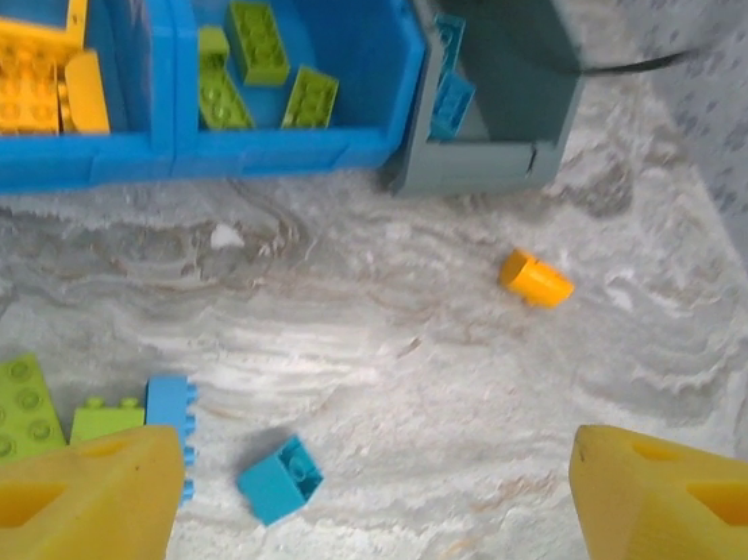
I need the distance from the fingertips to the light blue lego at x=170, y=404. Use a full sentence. The separation between the fingertips and the light blue lego at x=170, y=404 measures 20.7 centimeters.
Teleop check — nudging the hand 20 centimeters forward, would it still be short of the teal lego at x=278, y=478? nope
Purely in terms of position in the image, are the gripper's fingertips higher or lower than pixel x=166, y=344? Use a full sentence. The gripper's fingertips are lower in the image.
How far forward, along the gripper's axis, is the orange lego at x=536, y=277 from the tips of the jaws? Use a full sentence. The approach-axis offset between the TCP and the orange lego at x=536, y=277 is 29.8 centimeters.
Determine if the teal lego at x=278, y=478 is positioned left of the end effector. yep
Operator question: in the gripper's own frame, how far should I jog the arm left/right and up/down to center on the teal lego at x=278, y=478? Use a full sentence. To line the gripper up with the teal lego at x=278, y=478 in its own frame, it should move 5.1 centimeters left and 15.7 centimeters down.
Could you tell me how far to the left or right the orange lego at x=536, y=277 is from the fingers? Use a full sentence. To line the gripper up with the orange lego at x=536, y=277, it needs to move 12.6 centimeters right.
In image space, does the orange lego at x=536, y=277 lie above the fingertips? Yep.
